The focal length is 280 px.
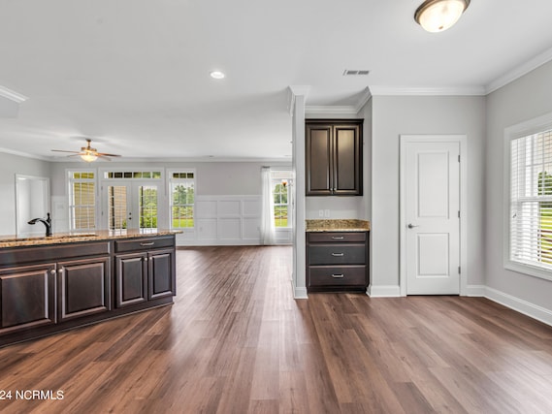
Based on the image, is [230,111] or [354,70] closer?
[354,70]

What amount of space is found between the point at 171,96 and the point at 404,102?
3089 millimetres

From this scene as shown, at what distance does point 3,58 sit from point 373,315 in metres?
4.57

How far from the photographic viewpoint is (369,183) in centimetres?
367

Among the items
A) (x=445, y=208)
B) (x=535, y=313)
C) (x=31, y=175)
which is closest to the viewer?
(x=535, y=313)

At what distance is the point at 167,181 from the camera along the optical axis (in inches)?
329

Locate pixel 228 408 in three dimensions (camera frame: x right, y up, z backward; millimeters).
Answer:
(-275, -1183, -1637)

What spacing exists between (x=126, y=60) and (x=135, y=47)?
1.01 feet

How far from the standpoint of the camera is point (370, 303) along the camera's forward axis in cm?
330

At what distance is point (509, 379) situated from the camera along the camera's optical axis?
1.83m

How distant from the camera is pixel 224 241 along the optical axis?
27.3 ft

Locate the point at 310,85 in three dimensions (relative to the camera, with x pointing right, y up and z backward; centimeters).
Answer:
(44, 151, -344)

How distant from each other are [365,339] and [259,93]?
312 centimetres

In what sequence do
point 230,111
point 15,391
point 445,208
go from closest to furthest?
point 15,391 → point 445,208 → point 230,111

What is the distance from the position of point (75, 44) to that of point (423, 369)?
3.96 meters

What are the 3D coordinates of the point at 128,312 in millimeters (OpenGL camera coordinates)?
(-1616, -1165, -3121)

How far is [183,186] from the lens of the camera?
8436mm

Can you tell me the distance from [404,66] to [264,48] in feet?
5.03

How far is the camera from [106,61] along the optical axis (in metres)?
2.90

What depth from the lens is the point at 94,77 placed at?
3251mm

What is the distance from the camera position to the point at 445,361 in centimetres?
206

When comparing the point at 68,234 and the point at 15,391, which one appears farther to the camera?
the point at 68,234

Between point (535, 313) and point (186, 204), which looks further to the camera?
point (186, 204)
